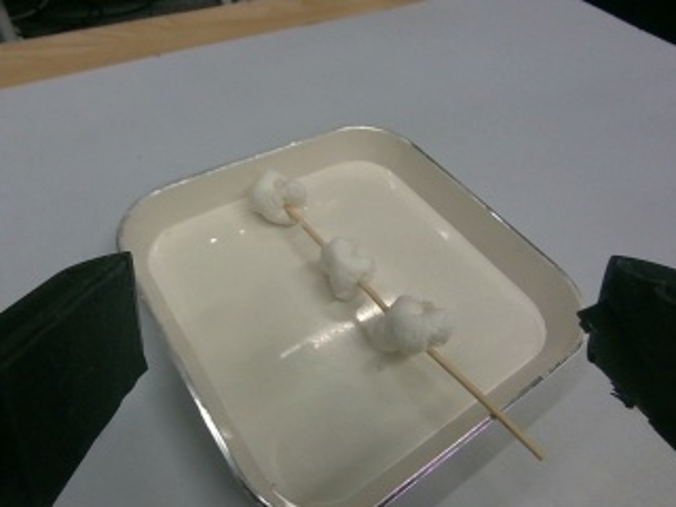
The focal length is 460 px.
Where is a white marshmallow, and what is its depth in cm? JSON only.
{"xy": [347, 267], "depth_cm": 18.8}
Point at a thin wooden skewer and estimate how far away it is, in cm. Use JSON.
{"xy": [292, 210], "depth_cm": 21.3}
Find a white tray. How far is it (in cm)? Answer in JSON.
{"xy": [339, 417], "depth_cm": 16.0}
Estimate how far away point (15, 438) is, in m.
0.058
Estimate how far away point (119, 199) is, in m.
0.219
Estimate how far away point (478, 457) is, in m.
0.157
